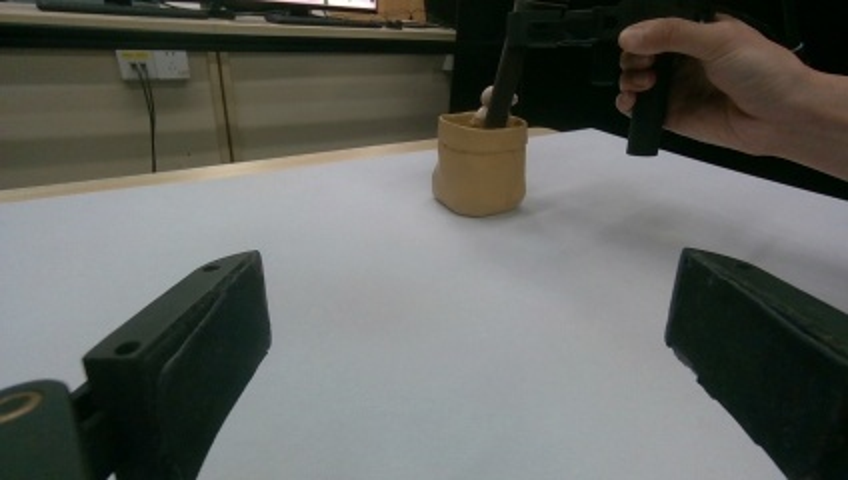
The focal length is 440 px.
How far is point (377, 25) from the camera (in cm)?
157.1
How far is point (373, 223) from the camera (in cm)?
35.5
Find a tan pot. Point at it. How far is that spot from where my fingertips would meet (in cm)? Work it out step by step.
Where the fingertips would meet: pixel (461, 269), depth ≈ 11.4 cm
Tan pot: pixel (479, 175), depth ≈ 35.7 cm
Forward = object depth − fingertip depth = 35.7 − 11.4 = 24.3 cm
Right of the fingertips ≈ 3.5 cm
Down from the fingertips ≈ -6.1 cm
Distance = √(forward² + right² + down²) = √(24.3² + 3.5² + (-6.1)²) = 25.3 cm
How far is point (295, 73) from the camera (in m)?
1.45
